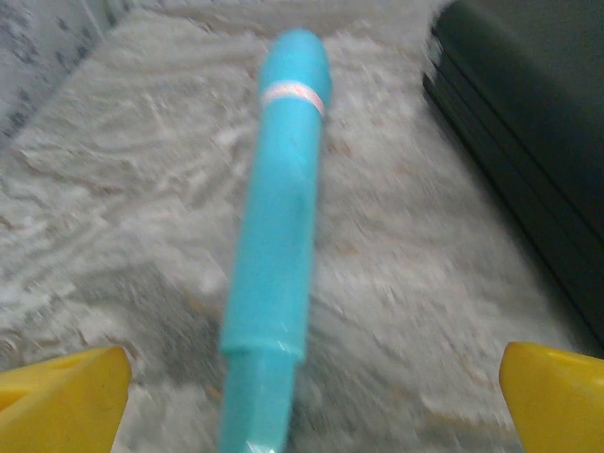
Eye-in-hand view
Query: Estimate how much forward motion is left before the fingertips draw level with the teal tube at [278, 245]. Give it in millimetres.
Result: 62
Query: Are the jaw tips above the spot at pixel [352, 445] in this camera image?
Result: yes
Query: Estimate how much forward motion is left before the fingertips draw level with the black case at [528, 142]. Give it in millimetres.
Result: 77
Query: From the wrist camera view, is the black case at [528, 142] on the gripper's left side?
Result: no
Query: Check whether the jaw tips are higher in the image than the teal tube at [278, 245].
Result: no
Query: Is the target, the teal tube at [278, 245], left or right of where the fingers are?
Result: left
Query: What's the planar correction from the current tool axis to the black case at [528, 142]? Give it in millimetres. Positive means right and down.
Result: 85, -40
